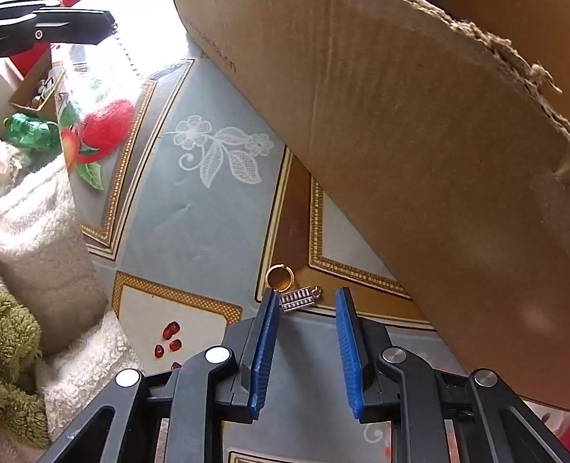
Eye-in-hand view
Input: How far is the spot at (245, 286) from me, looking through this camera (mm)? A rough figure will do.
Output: 130 millimetres
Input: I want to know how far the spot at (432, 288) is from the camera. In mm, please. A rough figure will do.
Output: 99 millimetres
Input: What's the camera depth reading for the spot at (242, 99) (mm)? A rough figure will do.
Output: 157 millimetres
